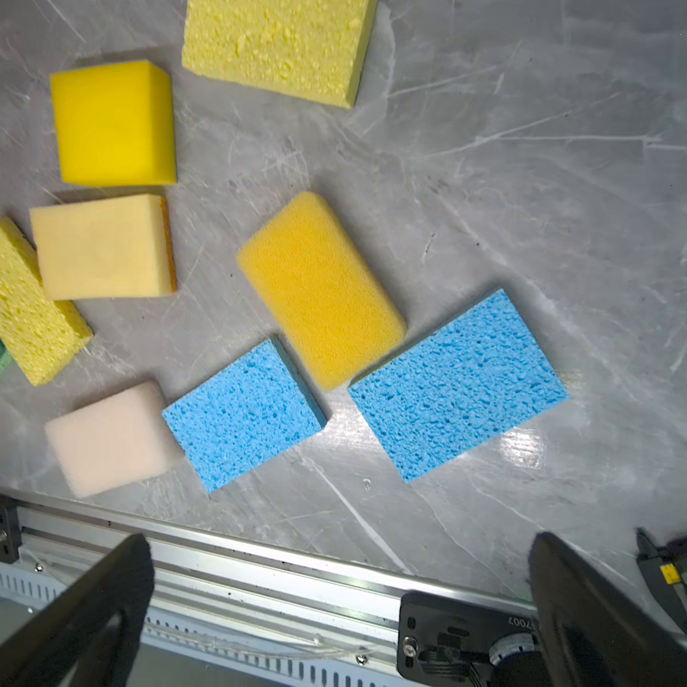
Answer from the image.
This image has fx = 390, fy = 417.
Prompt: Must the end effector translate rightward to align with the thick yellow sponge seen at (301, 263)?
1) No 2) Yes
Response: 1

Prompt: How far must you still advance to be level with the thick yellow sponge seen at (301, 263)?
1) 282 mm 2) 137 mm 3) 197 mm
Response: 3

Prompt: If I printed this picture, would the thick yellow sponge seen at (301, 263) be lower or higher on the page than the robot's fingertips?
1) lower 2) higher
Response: 2

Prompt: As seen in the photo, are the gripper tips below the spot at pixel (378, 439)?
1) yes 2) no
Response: 1

